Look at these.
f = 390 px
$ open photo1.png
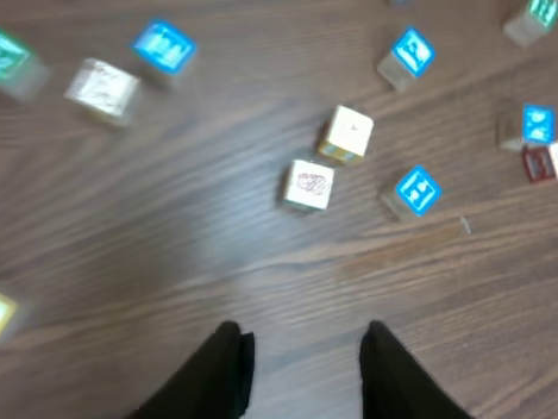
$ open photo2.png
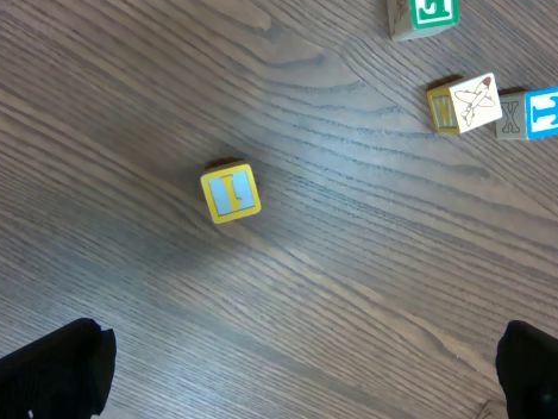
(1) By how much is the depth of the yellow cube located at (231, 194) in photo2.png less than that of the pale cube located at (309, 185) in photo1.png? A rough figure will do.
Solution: 6 cm
